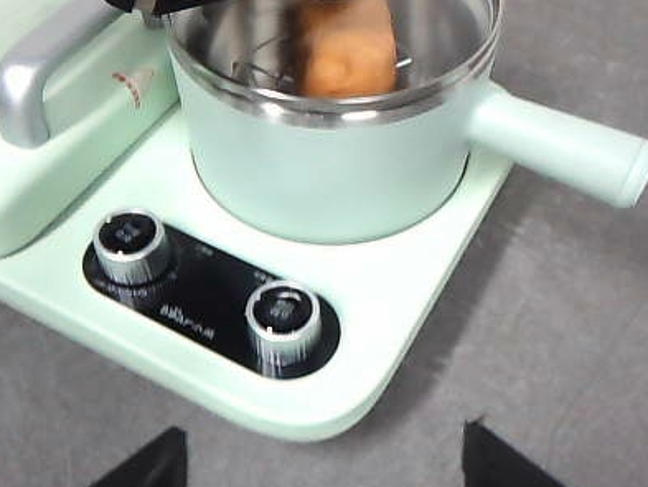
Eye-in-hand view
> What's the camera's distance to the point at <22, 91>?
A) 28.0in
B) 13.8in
B
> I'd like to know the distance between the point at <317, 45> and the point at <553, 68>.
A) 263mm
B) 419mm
A
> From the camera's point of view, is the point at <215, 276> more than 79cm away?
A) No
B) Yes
A
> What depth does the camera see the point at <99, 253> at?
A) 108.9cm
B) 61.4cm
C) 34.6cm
C
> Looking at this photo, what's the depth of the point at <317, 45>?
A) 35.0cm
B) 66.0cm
A
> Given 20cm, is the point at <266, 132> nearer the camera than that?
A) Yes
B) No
B
